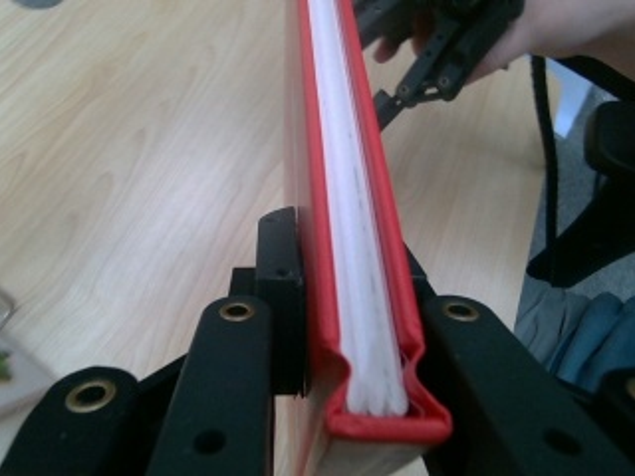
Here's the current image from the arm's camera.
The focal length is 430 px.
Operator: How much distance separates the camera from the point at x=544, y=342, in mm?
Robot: Looks like 387 mm.
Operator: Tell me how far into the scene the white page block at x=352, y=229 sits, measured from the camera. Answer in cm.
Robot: Somewhere near 7.6 cm.
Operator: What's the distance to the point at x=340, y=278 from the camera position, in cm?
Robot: I'd estimate 7.1 cm.
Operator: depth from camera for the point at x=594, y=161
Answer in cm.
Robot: Roughly 39.0 cm.
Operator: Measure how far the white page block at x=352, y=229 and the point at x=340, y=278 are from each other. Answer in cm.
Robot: About 1.0 cm apart.
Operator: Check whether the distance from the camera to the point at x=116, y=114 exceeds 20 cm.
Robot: yes
